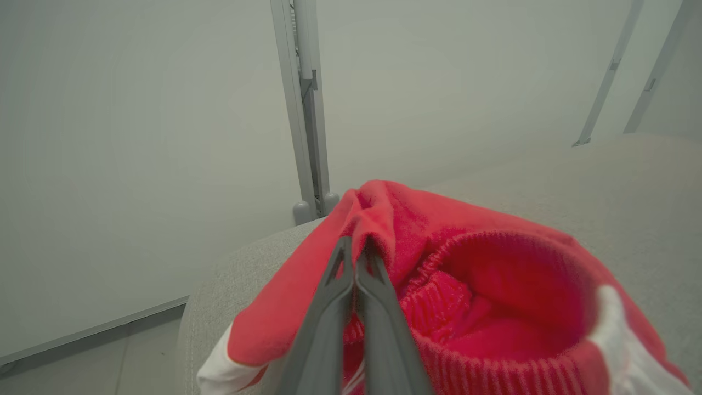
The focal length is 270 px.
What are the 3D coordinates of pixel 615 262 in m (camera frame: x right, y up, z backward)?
(0.215, -0.034, -0.211)

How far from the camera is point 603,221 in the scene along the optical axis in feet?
0.835

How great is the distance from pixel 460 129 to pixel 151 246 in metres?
0.773

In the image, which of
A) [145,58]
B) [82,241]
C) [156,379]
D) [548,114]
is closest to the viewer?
[145,58]

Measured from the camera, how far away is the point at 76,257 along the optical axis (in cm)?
46.8

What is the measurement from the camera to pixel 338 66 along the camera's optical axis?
1.646ft

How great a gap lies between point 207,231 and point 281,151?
9.00 inches

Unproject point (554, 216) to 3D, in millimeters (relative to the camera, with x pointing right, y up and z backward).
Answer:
(205, 3, -267)

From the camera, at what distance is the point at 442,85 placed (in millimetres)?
618

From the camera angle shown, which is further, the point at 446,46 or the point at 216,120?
the point at 446,46

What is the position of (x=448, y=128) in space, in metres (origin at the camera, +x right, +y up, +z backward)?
(0.252, 0.239, -0.695)

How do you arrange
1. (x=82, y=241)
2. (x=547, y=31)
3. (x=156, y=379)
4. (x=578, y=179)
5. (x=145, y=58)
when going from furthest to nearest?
1. (x=547, y=31)
2. (x=156, y=379)
3. (x=82, y=241)
4. (x=145, y=58)
5. (x=578, y=179)

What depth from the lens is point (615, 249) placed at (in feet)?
0.731

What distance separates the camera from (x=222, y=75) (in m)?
0.430

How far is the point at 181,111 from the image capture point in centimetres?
43.0

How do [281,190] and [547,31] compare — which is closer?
[281,190]

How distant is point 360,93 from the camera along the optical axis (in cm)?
54.8

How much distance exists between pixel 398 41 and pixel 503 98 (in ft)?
1.235

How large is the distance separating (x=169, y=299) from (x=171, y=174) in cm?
30.2

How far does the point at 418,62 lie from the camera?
564 mm

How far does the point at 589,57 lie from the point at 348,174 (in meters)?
0.820

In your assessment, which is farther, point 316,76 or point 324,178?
point 324,178

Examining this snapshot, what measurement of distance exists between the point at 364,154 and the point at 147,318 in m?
0.653
